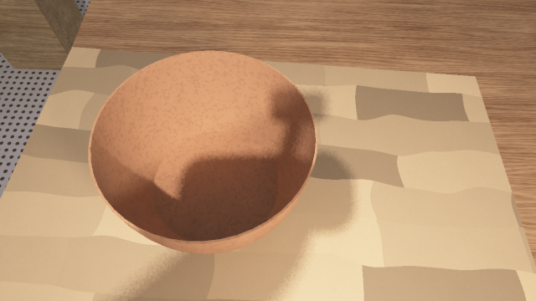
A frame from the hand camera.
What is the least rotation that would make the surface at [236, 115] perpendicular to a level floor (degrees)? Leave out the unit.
21

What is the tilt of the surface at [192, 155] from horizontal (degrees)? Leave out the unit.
0

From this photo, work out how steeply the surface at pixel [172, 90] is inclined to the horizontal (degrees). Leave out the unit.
81

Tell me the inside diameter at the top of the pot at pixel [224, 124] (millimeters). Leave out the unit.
217

